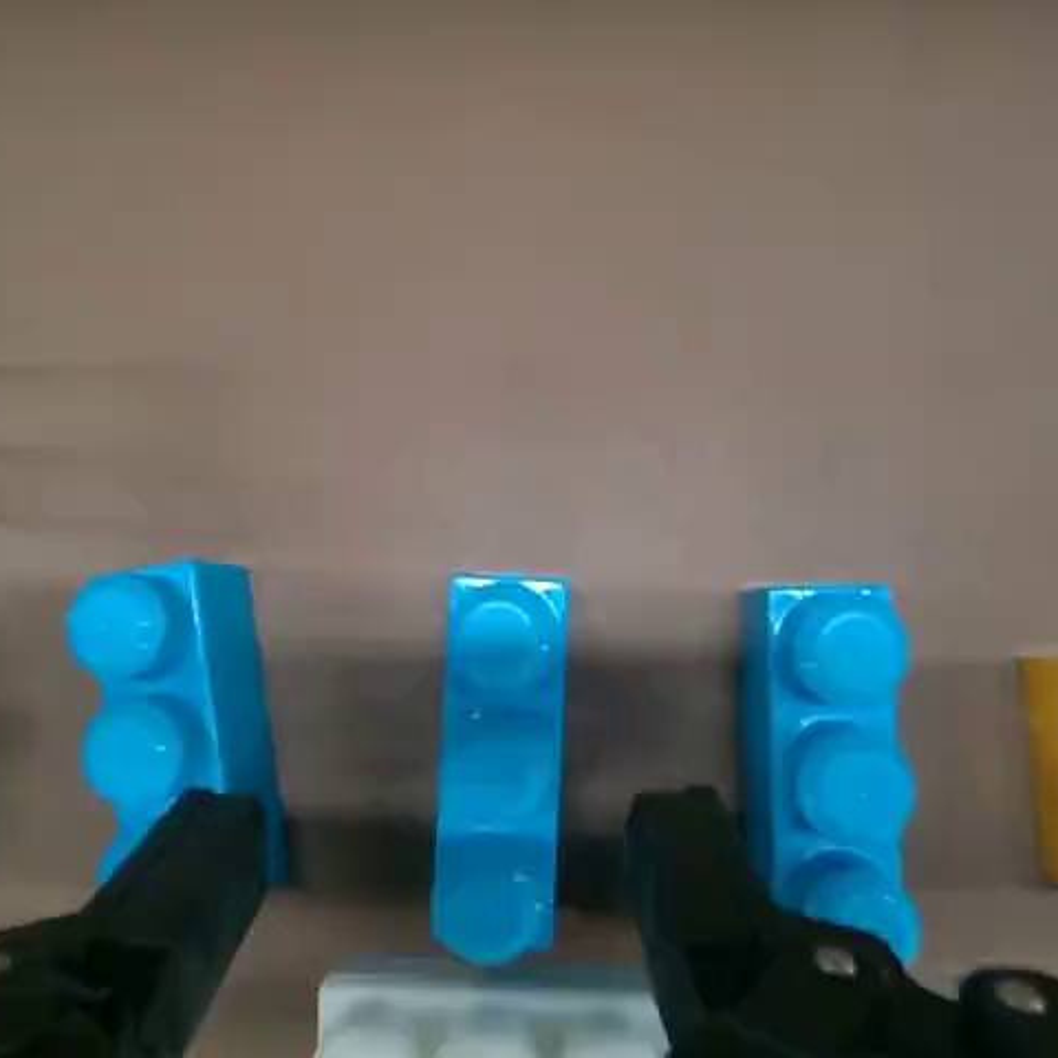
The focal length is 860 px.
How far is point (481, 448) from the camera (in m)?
0.264
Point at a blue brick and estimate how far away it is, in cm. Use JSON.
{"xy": [164, 633], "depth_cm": 21.2}
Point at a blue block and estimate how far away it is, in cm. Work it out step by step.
Location: (508, 622)
Edge pixels: (490, 964), (510, 579)
Span in the image = sqrt((510 - 490)^2 + (964 - 579)^2) = 386 px
Actual span: about 9.2 cm
Depth = focal length * actual span / span in the image = 860 * 9.2 / 386 = 20.5 cm
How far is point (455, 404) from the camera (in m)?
0.266
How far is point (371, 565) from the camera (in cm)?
26.4
